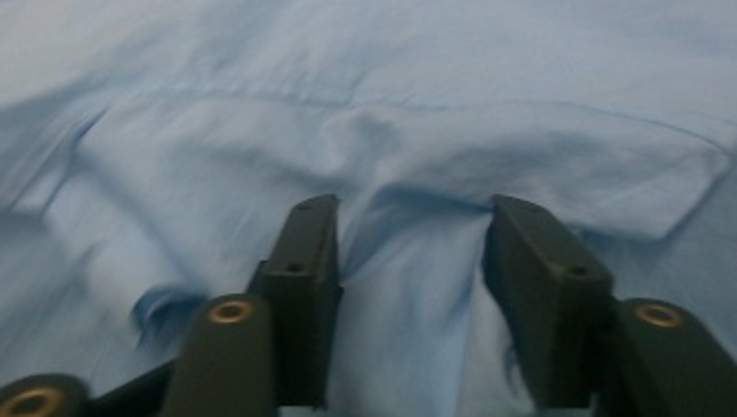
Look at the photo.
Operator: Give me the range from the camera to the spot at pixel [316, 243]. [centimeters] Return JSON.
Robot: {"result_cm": 8.3}
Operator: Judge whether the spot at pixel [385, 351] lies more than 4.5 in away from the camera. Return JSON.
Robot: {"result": false}
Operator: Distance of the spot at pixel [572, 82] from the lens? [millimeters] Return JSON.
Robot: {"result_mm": 115}
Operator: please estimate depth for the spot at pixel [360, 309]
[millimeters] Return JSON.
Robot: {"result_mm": 93}
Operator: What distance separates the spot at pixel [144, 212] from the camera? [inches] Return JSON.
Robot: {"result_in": 4.6}
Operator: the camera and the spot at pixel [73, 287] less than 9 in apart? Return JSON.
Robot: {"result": true}
